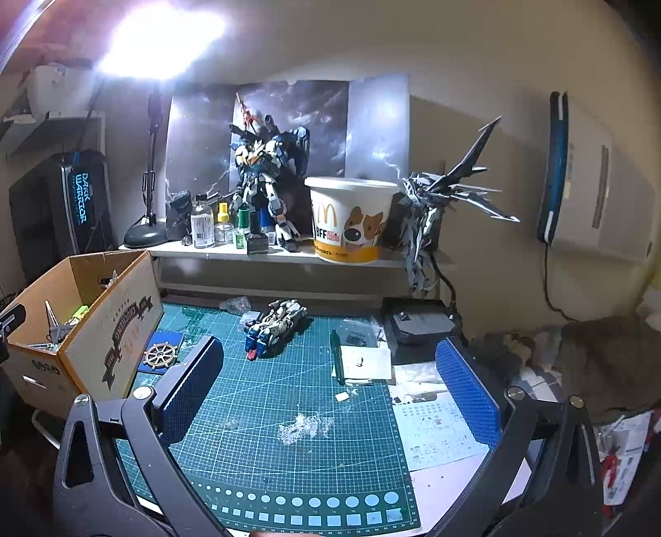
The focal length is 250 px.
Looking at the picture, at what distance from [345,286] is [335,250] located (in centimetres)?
17.5

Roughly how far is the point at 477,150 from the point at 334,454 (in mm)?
446

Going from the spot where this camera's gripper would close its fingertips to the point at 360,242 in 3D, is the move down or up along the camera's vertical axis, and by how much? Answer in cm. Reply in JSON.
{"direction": "up", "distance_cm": 7.7}

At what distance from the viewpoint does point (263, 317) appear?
517 mm

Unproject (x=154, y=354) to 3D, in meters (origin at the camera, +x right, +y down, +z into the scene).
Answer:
(-0.314, 0.159, 0.362)

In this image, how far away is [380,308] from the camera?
1.912ft

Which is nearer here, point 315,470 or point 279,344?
point 315,470

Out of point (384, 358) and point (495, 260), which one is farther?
point (495, 260)

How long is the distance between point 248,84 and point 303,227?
40.0 cm

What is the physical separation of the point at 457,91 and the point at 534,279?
674 mm

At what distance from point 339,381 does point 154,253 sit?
1.511ft

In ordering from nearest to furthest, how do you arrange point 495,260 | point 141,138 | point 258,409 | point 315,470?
point 315,470
point 258,409
point 141,138
point 495,260

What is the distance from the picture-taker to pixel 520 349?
0.618 m

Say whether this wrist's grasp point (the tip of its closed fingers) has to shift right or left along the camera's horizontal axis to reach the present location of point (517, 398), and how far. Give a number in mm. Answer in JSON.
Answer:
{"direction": "right", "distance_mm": 61}

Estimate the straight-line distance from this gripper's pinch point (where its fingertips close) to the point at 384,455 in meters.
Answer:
0.248

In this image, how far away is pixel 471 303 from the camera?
0.715 metres

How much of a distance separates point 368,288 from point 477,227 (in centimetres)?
36.2

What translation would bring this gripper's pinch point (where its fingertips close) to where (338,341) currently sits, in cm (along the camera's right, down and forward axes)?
(1.9, 10.6, 33.7)

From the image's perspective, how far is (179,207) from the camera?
1.542ft

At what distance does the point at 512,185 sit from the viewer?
577 millimetres

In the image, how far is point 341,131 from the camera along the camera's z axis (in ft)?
1.766

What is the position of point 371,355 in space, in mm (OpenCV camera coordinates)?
(77, 159, 430)

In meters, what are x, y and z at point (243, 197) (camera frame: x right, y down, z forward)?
(-0.177, -0.142, 0.498)

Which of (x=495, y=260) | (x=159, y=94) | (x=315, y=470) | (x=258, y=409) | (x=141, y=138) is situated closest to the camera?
(x=315, y=470)

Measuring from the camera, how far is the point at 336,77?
491 millimetres

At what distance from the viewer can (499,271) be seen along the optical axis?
677 millimetres
